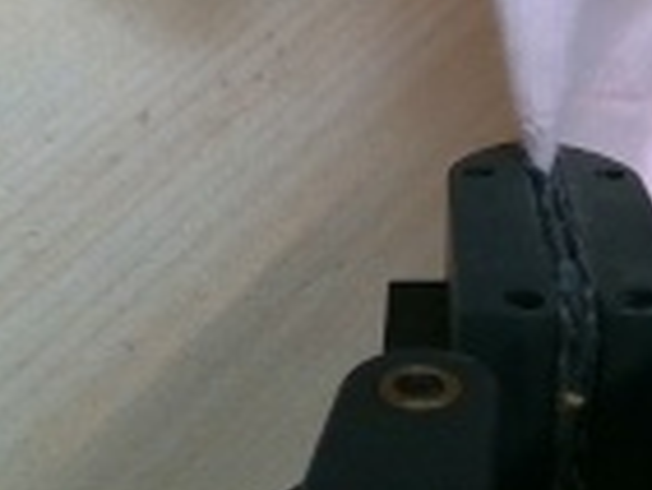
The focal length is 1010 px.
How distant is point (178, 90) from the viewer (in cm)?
13.1

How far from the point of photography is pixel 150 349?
120 mm

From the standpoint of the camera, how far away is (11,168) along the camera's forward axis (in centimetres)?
12.5

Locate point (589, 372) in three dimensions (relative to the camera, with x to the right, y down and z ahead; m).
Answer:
(0.021, 0.010, 0.079)

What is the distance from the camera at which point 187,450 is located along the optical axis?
0.117 meters

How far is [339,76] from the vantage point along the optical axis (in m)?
0.134

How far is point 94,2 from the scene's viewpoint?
0.133 metres

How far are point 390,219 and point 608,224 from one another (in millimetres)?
45

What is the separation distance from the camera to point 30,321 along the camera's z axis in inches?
4.71

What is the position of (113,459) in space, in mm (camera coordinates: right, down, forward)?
(-23, 23, 116)

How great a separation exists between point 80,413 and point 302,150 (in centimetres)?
4.1

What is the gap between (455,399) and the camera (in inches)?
2.75

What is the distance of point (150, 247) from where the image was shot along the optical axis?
12.4cm

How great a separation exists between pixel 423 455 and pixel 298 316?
0.059 m

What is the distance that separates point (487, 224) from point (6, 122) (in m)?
0.066

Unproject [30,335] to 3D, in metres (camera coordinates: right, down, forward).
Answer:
(-0.033, 0.010, 0.119)
